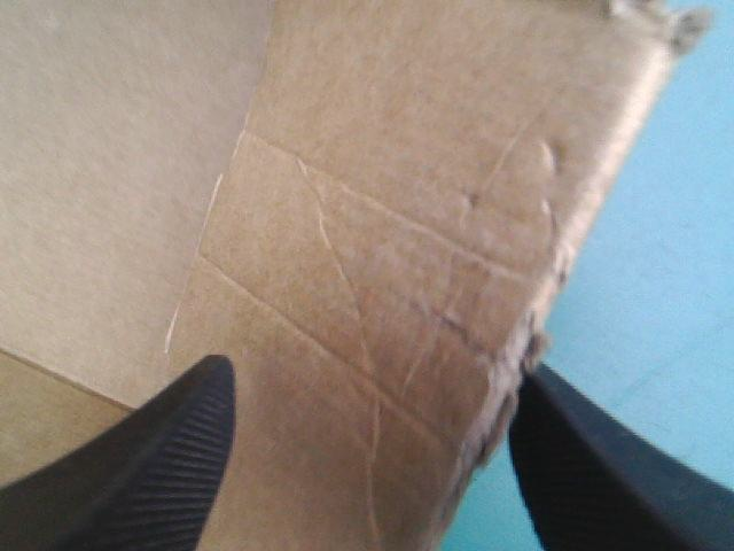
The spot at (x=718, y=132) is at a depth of 201 mm.
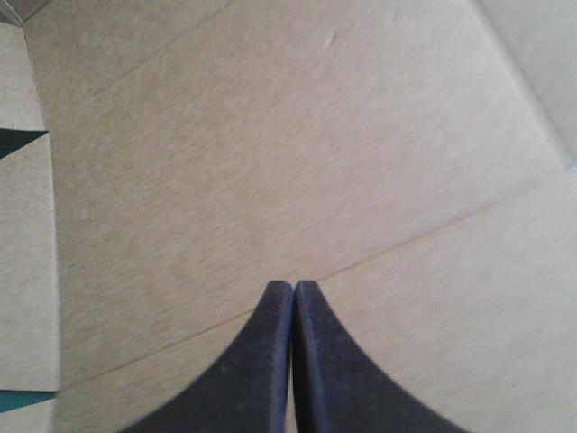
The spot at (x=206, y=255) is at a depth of 333 mm.
